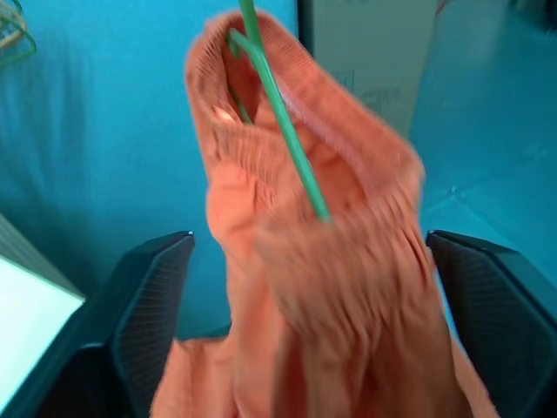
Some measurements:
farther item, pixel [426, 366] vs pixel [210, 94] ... pixel [210, 94]
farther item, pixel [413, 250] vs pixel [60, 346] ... pixel [413, 250]
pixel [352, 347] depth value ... 3.2 in
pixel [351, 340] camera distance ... 3.1 in
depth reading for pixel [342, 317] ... 3.1 in
